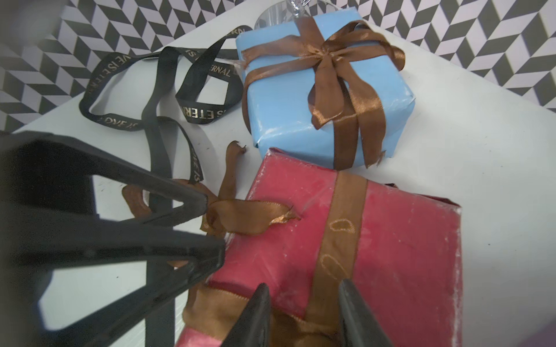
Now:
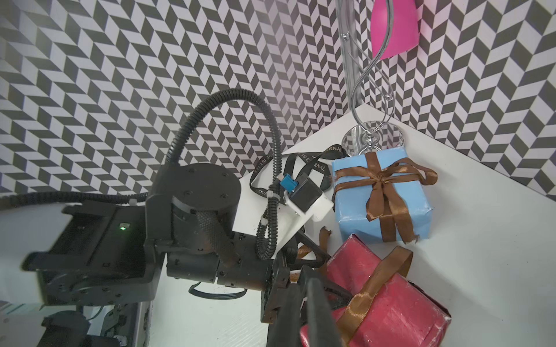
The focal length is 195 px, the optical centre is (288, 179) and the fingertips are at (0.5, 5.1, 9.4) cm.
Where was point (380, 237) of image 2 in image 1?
[330, 160]
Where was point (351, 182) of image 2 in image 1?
[274, 66]
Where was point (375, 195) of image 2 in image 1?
[324, 78]
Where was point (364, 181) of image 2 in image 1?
[299, 61]
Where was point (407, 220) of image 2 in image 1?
[379, 122]
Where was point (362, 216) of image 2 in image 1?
[301, 124]
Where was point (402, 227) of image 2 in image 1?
[369, 136]
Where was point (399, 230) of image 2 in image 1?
[363, 143]
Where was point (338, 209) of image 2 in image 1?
[255, 117]
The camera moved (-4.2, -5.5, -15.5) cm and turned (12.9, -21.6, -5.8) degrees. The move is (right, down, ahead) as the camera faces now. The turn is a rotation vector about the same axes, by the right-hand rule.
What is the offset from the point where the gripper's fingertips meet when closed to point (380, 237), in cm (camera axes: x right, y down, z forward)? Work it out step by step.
Match in image 1: (330, 160)
Lens distortion: small
Without the rotation = (330, 160) rotated by (-12.9, 21.6, 5.8) degrees = (419, 215)
Disparity in x = 419 - 380 = 39 px
Pixels from centre = 419 - 288 = 131 px
Depth = (focal length × move right - pixels from centre × move ahead) / disparity = (195 × (-4.2) - 131 × (-15.5)) / 39 = (-819 - (-2030.5)) / 39 = 1211.5 / 39 = 31.1 cm
Right of the camera ≈ 14.6 cm
Down from the camera ≈ 8.6 cm
Offset = (right, down, depth) - fingertips = (14.6, 8.6, 31.1) - (0.5, 5.1, 9.4) = (14.1, 3.5, 21.7) cm
Is that point where the fingertips would close? no
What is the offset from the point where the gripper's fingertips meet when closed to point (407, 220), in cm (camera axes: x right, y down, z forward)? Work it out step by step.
Match in image 1: (379, 122)
Lens distortion: small
Without the rotation = (379, 122) rotated by (-12.9, 21.6, 5.8) degrees = (492, 174)
Disparity in x = 492 - 407 = 85 px
Pixels from centre = 492 - 288 = 204 px
Depth = (focal length × move right - pixels from centre × move ahead) / disparity = (195 × (-4.2) - 204 × (-15.5)) / 85 = (-819 - (-3162)) / 85 = 2343 / 85 = 27.6 cm
Right of the camera ≈ 16.9 cm
Down from the camera ≈ 5.4 cm
Offset = (right, down, depth) - fingertips = (16.9, 5.4, 27.6) - (0.5, 5.1, 9.4) = (16.4, 0.3, 18.2) cm
Is that point where the fingertips would close? no
